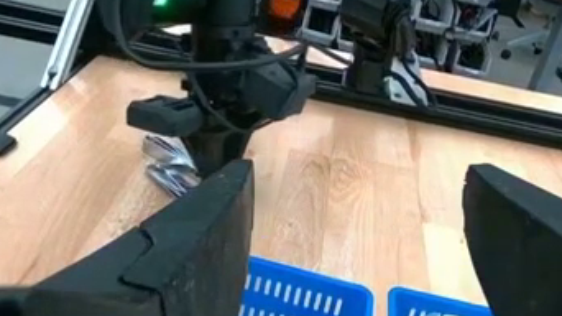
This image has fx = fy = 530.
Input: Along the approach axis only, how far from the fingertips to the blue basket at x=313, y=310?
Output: About 186 mm along the axis.
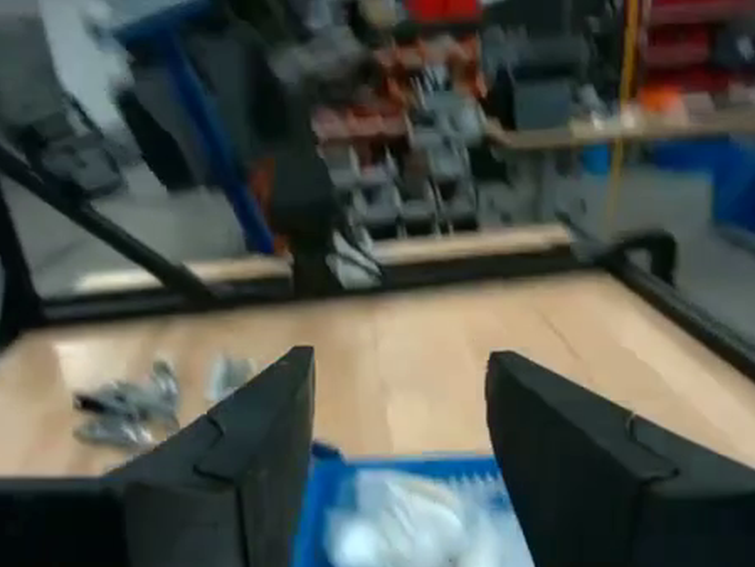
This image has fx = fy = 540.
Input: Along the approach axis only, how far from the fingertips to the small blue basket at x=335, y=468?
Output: About 157 mm along the axis.
